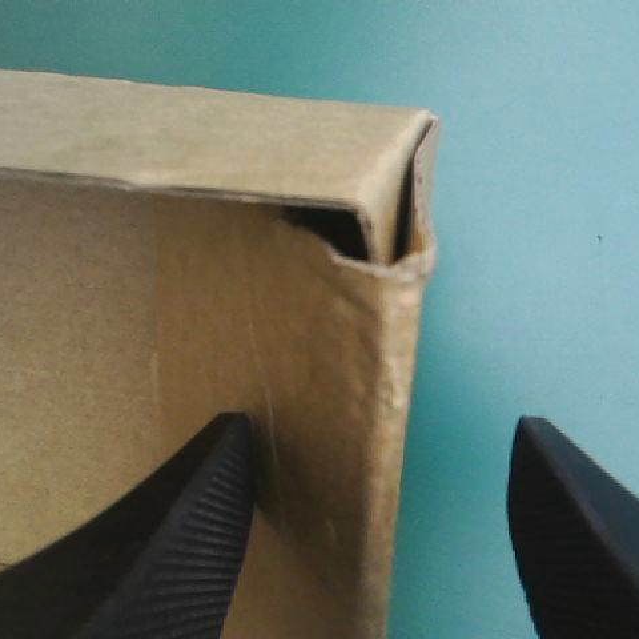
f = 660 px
Input: Quick one: fingertip distance to the teal-green cover at column 615, row 200? Give it in centimetres. A rough figure will do. Spell it out.
Output: seventeen centimetres
